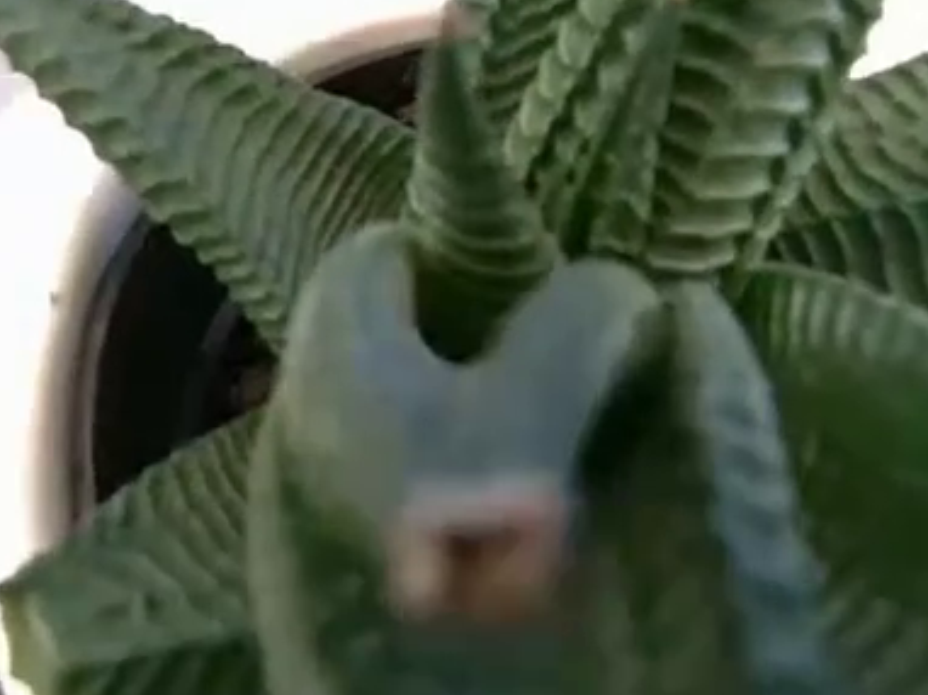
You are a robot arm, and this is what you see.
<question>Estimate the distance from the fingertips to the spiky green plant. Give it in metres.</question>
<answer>0.053 m.</answer>
